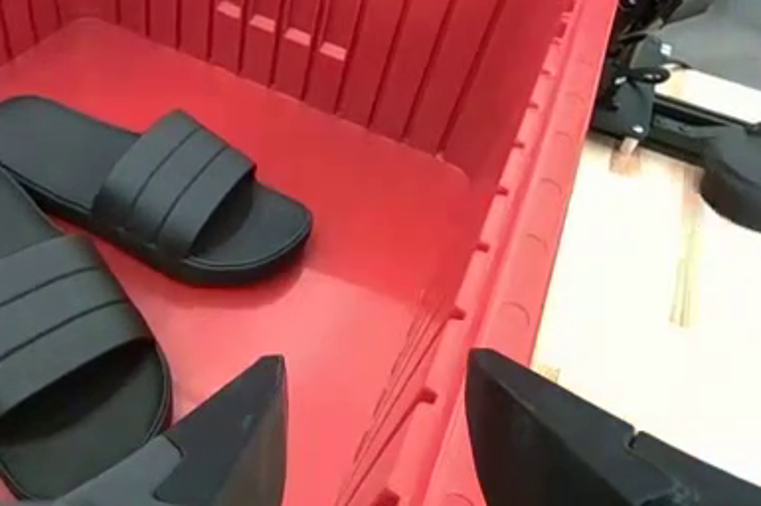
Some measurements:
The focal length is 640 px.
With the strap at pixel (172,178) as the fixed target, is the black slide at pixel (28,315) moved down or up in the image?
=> up
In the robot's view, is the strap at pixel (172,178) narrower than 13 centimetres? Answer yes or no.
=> yes
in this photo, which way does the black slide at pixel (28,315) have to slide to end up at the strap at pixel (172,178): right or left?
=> right
